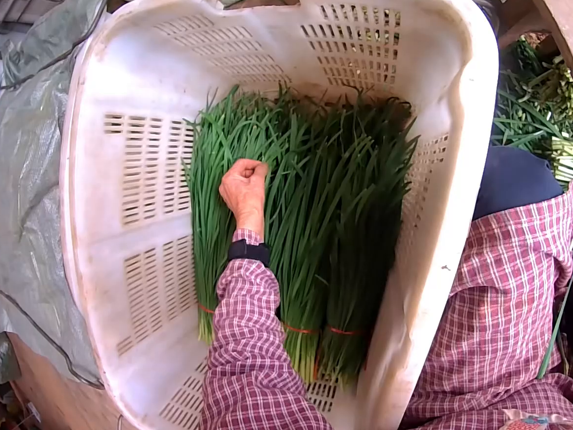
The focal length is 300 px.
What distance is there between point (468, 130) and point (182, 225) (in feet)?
1.810

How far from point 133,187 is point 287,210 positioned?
276mm

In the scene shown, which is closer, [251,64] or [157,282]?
[251,64]

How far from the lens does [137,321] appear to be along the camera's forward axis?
490mm

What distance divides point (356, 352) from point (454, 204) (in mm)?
420

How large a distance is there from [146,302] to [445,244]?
1.690 feet

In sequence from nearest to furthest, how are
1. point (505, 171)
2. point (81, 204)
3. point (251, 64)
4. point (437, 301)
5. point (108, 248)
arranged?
point (505, 171)
point (437, 301)
point (81, 204)
point (108, 248)
point (251, 64)

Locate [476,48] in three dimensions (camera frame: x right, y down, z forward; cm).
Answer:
(14.1, -13.7, 17.4)

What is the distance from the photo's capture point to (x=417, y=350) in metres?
0.225

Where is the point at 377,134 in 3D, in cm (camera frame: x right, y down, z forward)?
(15.4, -14.4, 49.6)

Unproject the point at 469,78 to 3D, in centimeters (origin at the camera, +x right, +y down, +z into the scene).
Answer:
(13.3, -10.9, 18.1)

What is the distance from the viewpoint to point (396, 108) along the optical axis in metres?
0.504

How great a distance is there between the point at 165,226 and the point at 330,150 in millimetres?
336

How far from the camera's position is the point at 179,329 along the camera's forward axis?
1.984ft

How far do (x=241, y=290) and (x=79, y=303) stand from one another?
0.278 meters

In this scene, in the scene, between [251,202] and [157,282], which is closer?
[251,202]

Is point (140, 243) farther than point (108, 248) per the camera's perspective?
Yes

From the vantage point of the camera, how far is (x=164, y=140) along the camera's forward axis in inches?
19.60

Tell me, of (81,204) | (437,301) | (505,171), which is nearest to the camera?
(505,171)

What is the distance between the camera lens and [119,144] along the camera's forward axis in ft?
1.304

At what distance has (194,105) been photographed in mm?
532

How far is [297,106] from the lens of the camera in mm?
563

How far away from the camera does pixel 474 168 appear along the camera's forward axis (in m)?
0.193
